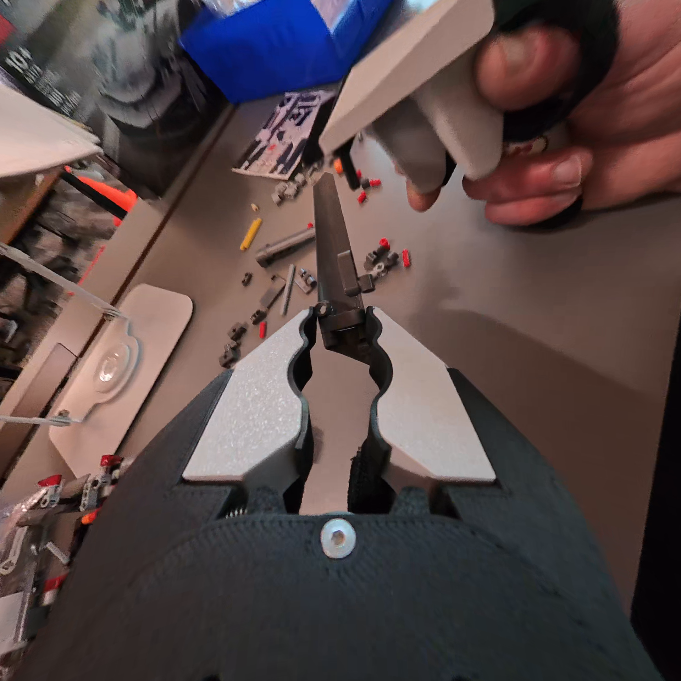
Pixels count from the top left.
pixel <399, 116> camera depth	13.2 centimetres
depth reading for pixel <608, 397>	14.5 centimetres
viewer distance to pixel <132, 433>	30.1 centimetres
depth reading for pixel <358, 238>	26.4 centimetres
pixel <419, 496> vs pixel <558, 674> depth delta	2.2 centimetres
